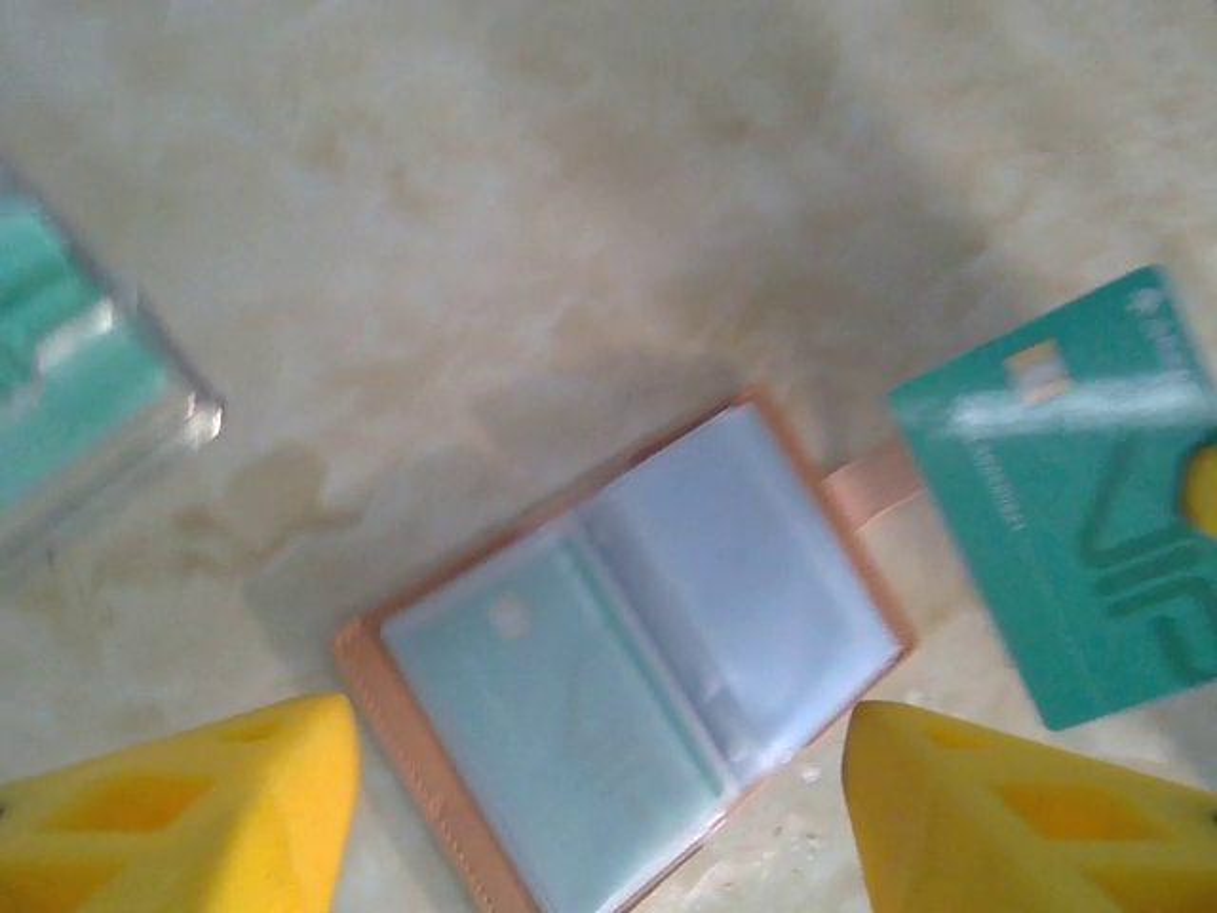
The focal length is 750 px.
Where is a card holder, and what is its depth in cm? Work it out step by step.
Location: (628, 666)
Endpoints: (423, 807), (850, 540)
Apparent span = sqrt((850 - 423)**2 + (807 - 540)**2) = 504 px
Actual span ~ 15.3 cm
Depth = focal length * actual span / apparent span = 750 * 15.3 / 504 = 22.8 cm
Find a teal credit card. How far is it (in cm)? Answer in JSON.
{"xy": [1065, 495], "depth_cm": 15.0}
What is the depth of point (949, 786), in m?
0.069
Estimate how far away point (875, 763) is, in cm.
8.5
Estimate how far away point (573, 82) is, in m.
0.264
